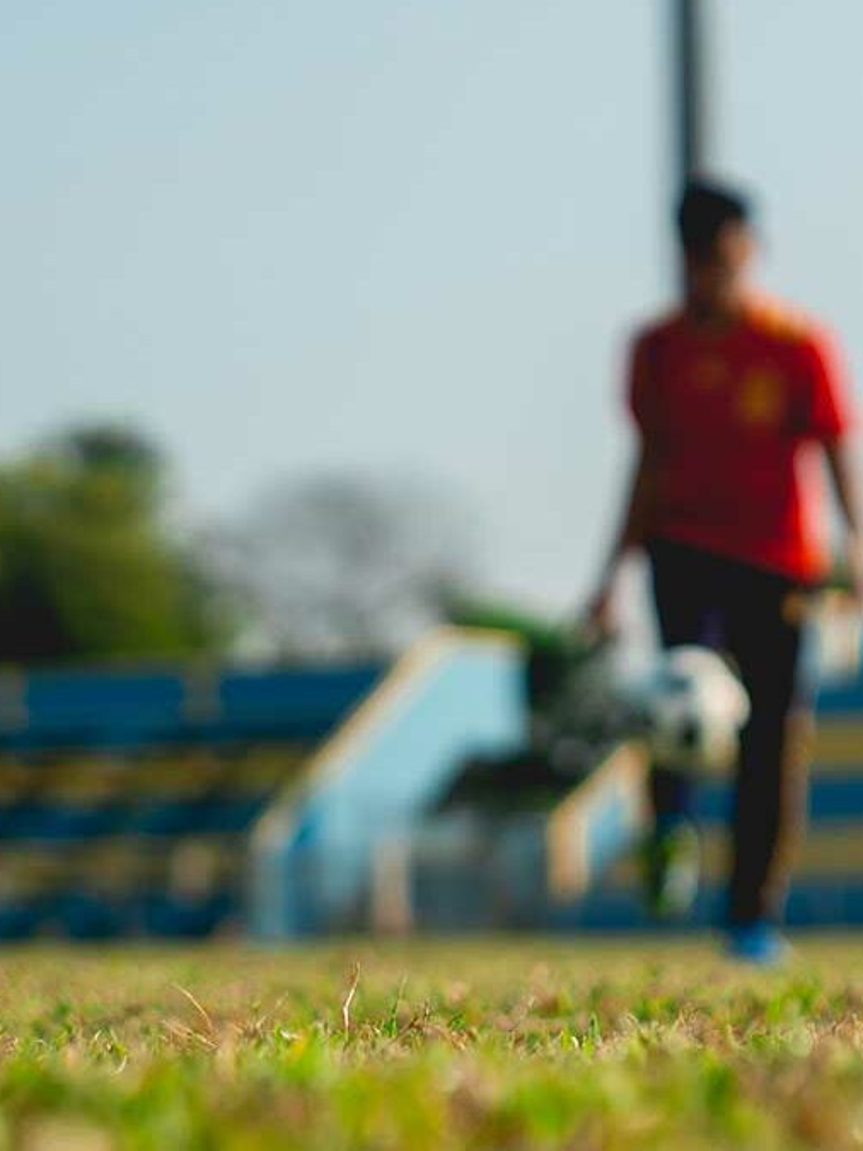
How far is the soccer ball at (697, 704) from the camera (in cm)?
626.6
